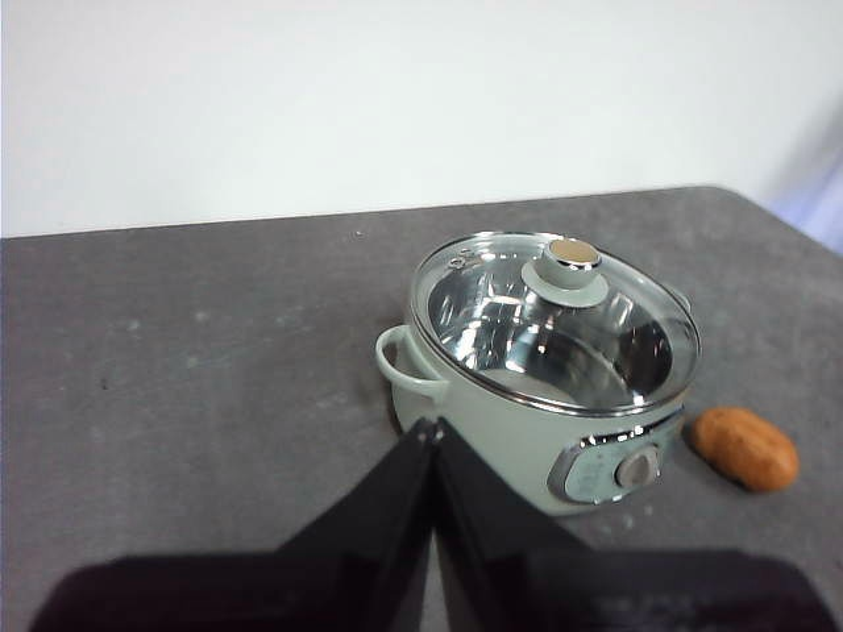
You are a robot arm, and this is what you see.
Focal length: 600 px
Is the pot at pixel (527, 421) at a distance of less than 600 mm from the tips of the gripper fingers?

yes

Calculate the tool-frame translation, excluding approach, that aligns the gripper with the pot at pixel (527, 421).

right by 66 mm / down by 140 mm

